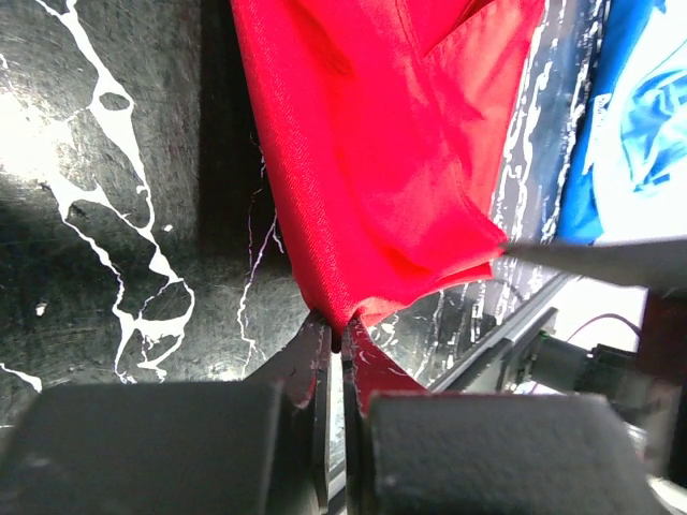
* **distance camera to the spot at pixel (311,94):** 14.9 cm
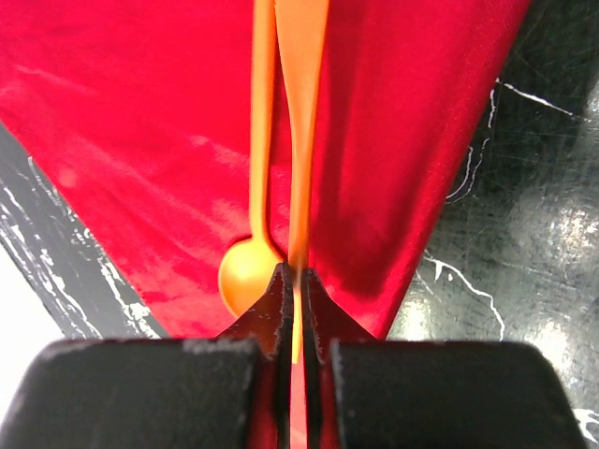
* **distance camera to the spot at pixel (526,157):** 10.0 cm
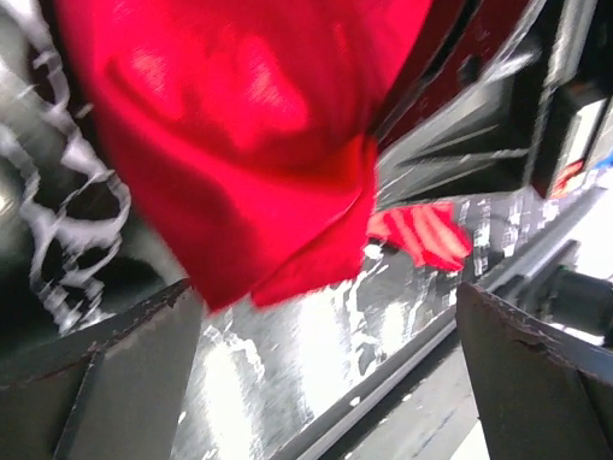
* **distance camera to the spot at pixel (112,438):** 9.1 cm
